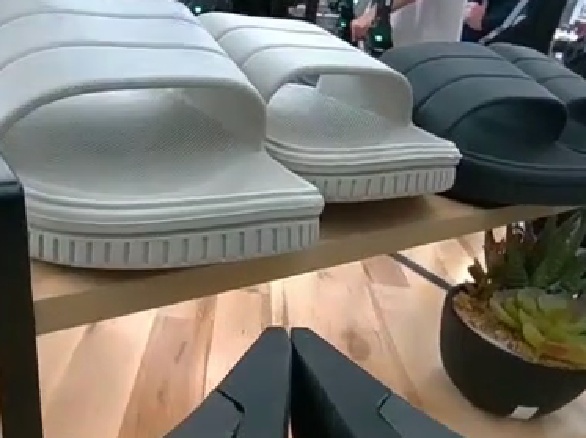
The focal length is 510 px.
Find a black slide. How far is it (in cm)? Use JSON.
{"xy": [486, 105], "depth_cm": 25.4}
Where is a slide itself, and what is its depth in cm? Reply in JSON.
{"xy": [101, 55], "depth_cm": 16.3}
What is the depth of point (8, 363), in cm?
13.3
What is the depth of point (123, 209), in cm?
13.2
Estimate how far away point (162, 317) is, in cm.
38.3
